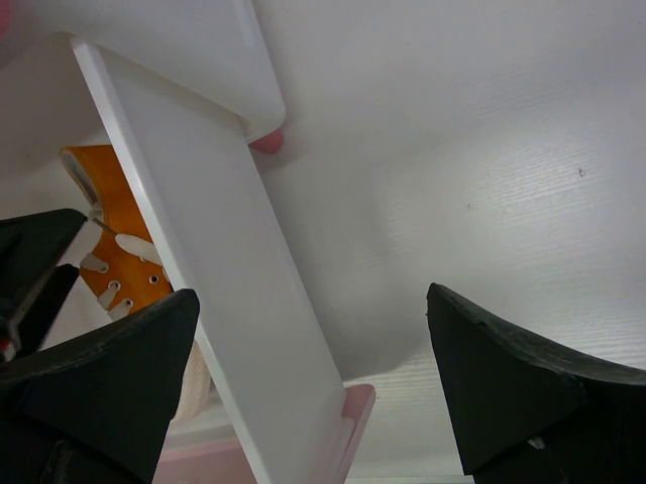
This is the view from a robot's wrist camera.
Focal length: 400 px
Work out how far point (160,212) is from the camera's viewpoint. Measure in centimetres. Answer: Around 19.3 centimetres
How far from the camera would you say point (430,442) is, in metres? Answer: Around 0.369 metres
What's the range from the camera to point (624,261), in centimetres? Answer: Around 31.4 centimetres
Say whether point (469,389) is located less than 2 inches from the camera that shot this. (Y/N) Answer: N
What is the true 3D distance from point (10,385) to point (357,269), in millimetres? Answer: Around 340 millimetres
